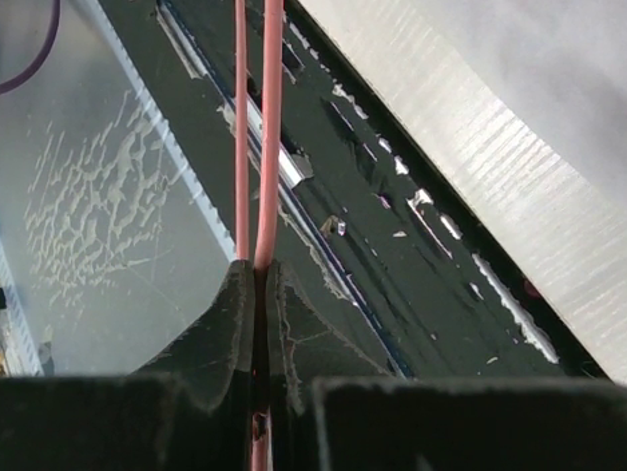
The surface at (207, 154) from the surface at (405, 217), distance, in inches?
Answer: approximately 5.6in
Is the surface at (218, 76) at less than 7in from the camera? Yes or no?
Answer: no
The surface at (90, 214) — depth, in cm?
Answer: approximately 46.6cm
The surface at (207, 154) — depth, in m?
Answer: approximately 0.340m
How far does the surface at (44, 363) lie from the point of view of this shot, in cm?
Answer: approximately 57.0cm
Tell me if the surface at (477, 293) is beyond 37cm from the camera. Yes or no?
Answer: no
